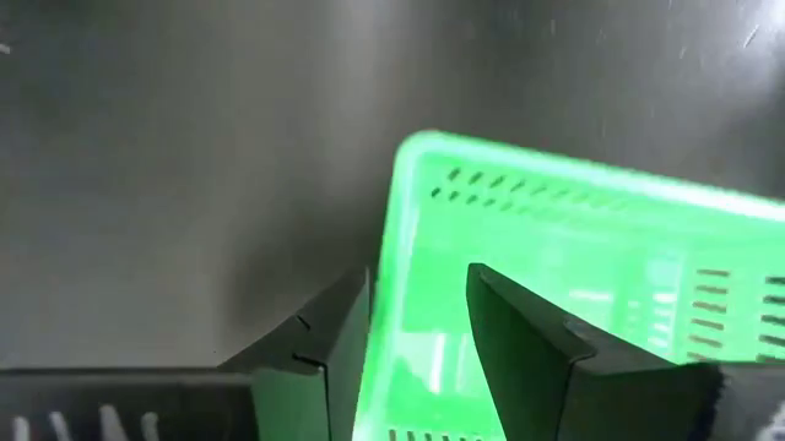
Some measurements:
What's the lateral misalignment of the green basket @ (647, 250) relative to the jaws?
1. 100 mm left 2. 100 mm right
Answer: 2.
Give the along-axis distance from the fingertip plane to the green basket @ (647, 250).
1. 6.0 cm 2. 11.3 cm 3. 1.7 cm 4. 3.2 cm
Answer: 1.
